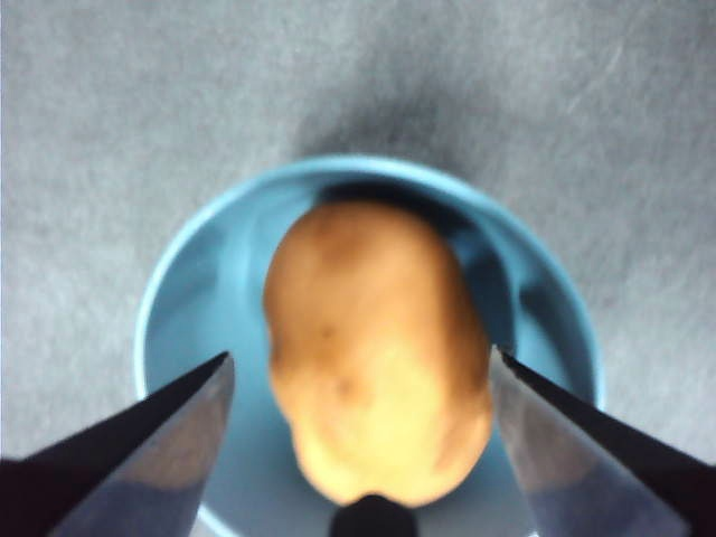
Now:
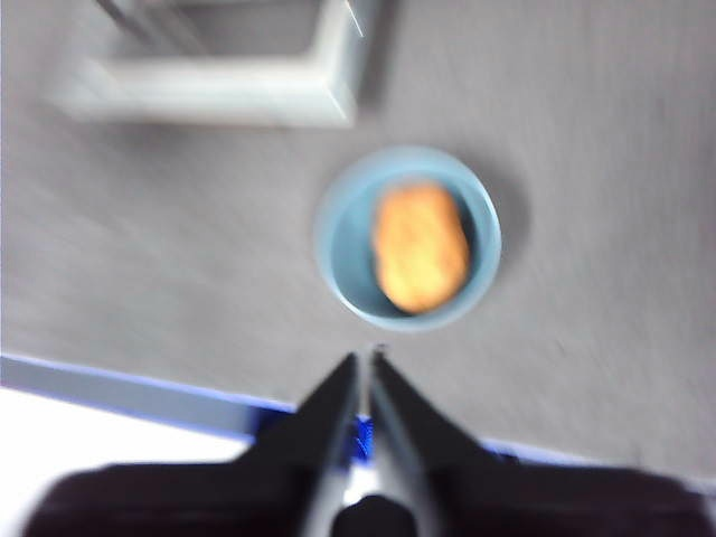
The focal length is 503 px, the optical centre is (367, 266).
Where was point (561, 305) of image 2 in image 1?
hidden
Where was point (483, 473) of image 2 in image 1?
on the gripper
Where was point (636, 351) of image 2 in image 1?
out of view
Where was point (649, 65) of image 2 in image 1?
out of view
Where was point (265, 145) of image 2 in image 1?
[32, 35]
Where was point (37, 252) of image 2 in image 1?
out of view
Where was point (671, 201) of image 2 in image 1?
out of view
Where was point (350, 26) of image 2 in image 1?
out of view
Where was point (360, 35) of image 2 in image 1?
out of view
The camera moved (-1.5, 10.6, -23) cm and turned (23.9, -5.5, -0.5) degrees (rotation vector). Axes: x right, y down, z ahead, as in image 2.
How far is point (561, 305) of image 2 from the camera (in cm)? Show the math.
In image 1: hidden, so can't triangulate
Estimated depth ~ 35.5 cm
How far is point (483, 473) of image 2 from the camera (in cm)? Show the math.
In image 1: it moves with the camera, so can't triangulate
Estimated depth ~ 5.7 cm
